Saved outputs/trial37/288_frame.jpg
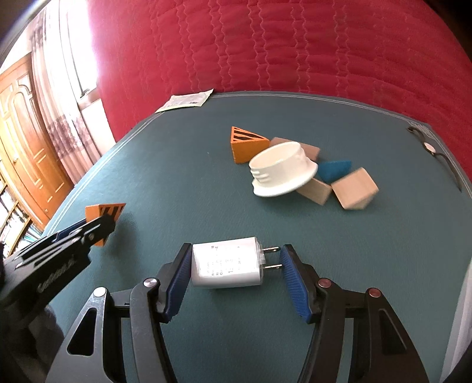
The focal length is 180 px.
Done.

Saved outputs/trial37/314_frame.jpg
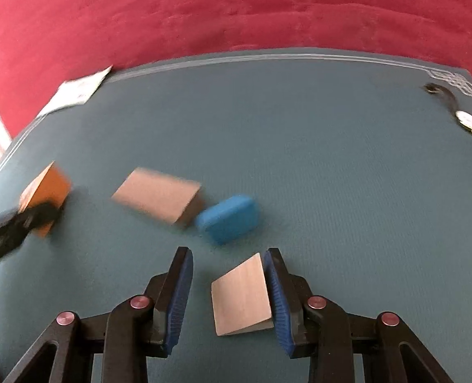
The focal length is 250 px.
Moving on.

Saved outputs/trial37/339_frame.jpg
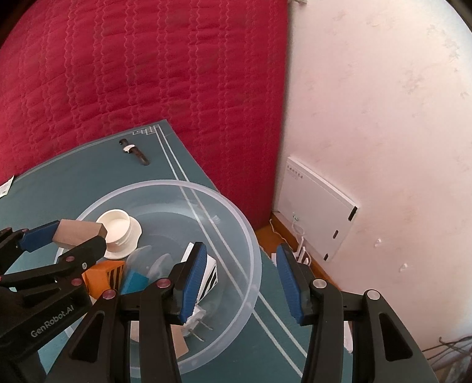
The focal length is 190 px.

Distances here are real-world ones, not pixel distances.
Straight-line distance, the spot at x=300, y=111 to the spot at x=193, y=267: 29 inches.
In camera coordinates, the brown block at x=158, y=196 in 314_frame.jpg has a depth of 6 inches.
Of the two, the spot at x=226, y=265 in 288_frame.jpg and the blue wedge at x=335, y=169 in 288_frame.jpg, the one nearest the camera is the spot at x=226, y=265 in 288_frame.jpg.
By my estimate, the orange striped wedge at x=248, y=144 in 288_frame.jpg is 8 inches from the camera.
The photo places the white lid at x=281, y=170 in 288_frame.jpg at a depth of 6 inches.
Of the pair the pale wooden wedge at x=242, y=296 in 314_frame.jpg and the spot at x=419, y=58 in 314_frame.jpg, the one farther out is the spot at x=419, y=58 in 314_frame.jpg.
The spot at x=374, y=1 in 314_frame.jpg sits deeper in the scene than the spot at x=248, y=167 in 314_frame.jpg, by 2 inches.
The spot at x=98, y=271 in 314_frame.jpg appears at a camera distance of 6 inches.
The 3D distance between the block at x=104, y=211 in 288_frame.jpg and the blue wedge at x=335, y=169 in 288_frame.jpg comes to 9 inches.
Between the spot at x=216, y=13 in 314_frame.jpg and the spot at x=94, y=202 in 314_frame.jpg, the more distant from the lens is the spot at x=216, y=13 in 314_frame.jpg.
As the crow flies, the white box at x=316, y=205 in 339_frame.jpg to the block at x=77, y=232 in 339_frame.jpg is 31 inches.
